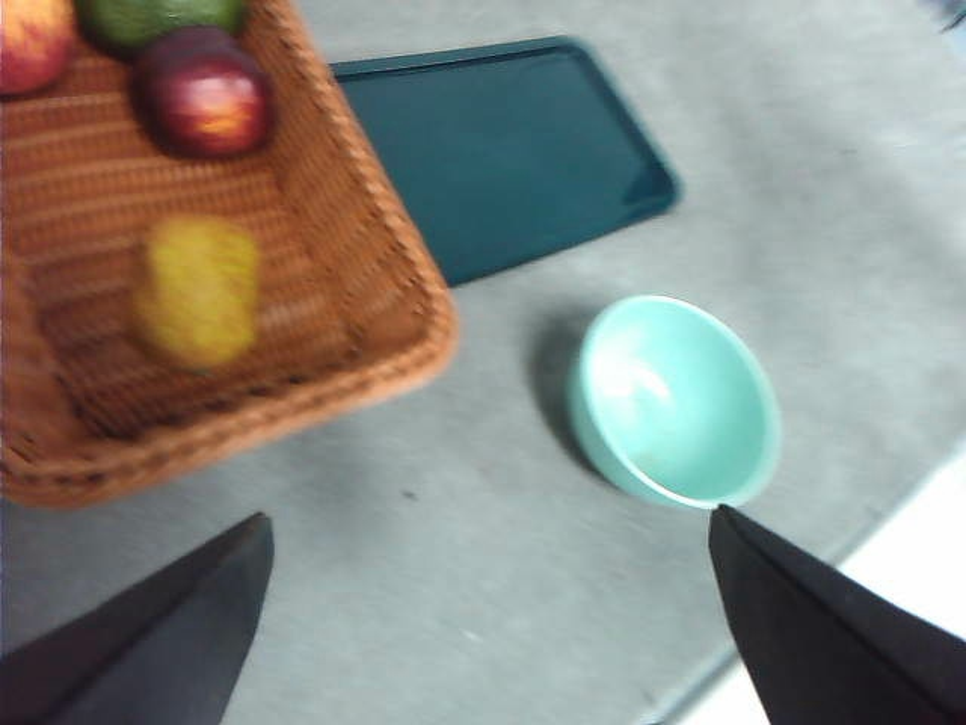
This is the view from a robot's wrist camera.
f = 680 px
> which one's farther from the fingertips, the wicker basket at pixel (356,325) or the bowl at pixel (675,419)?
the bowl
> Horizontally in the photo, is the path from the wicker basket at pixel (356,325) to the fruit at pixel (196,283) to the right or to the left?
left
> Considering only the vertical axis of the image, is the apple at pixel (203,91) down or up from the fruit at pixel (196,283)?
up
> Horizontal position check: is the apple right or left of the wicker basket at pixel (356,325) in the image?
left
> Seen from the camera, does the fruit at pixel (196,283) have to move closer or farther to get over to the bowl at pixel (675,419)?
farther
